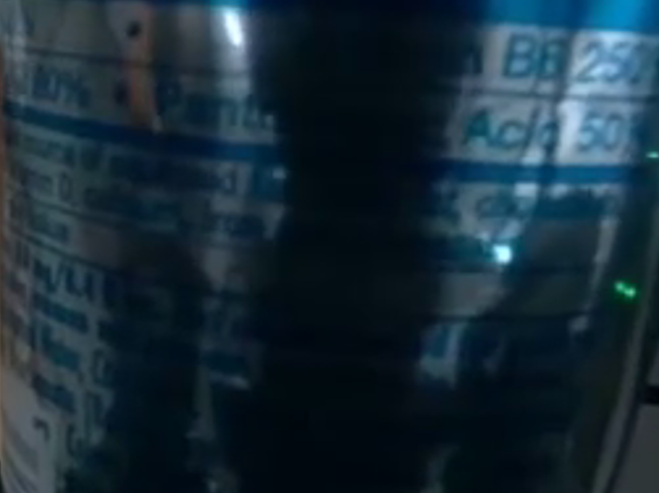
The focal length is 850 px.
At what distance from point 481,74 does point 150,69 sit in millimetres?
20

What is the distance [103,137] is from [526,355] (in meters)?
0.032

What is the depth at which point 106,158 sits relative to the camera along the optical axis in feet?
0.187

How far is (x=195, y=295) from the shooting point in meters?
0.056

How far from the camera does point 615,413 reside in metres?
0.067

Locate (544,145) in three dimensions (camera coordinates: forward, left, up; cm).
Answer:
(5.8, -1.3, 0.6)

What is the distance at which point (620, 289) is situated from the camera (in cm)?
6.4

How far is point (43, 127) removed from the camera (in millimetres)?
60

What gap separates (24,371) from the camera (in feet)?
0.209

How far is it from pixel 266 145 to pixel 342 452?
21 millimetres

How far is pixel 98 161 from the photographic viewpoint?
0.188 ft

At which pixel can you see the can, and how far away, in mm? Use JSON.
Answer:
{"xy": [350, 258], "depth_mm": 56}

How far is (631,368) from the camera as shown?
0.221ft

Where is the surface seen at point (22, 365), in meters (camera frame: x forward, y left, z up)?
(0.064, 0.024, -0.009)
